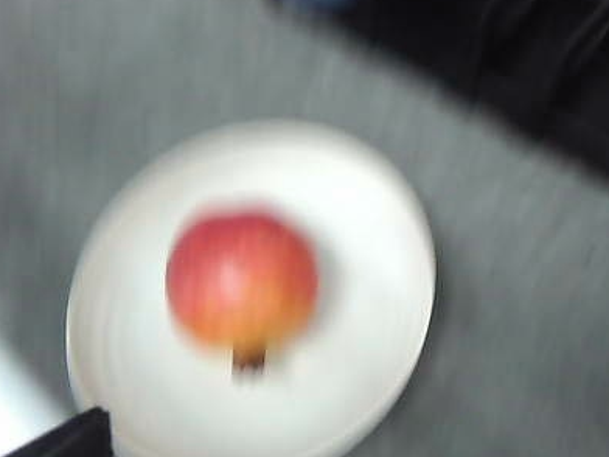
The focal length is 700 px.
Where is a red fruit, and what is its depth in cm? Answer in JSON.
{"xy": [241, 269], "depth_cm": 32.9}
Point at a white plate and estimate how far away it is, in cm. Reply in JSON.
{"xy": [199, 429], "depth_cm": 36.7}
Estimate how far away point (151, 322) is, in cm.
40.1
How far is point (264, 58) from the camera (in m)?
0.491
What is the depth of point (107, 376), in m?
0.380
